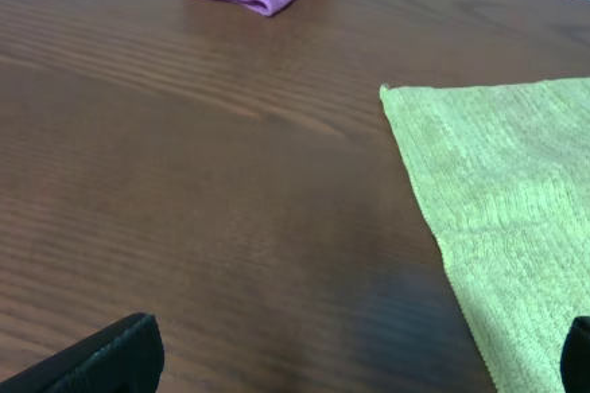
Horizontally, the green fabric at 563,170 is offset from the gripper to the right.
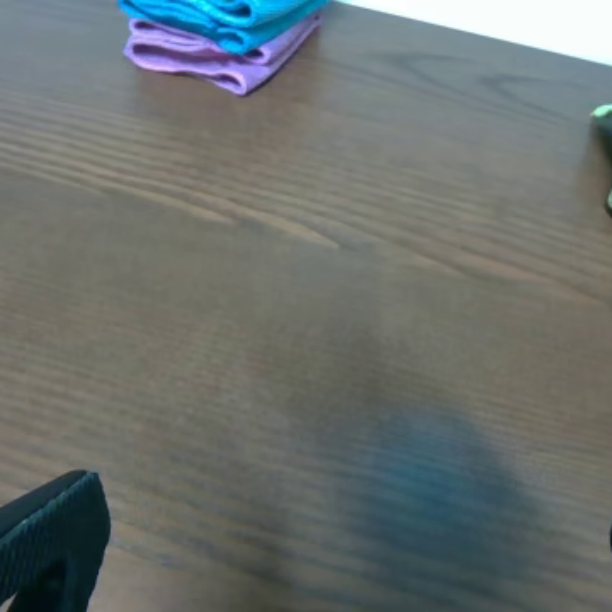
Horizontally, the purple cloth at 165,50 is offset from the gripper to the left.
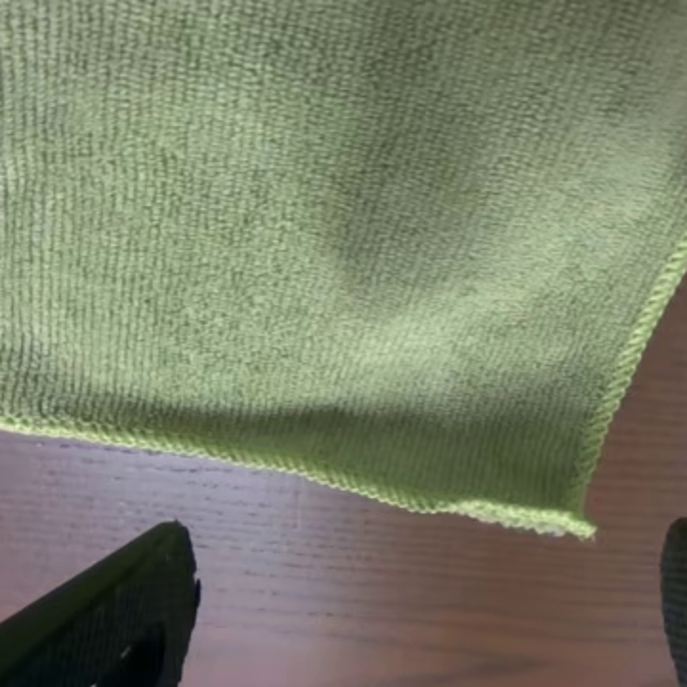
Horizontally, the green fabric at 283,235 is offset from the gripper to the left.
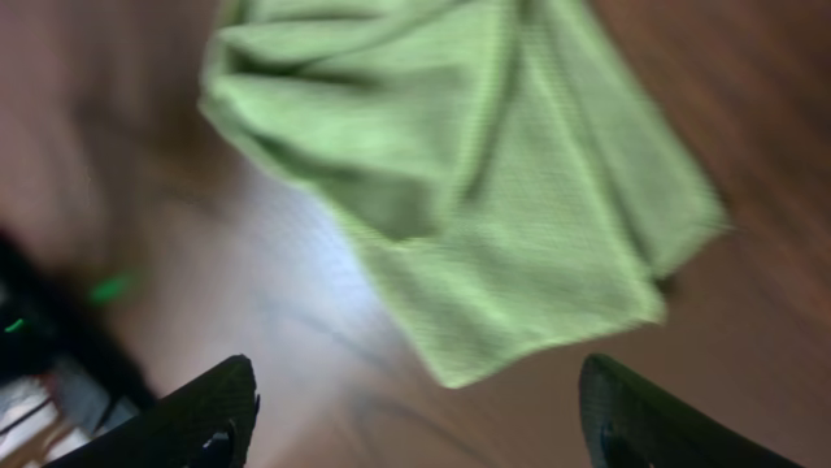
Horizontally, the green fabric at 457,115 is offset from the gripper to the right.
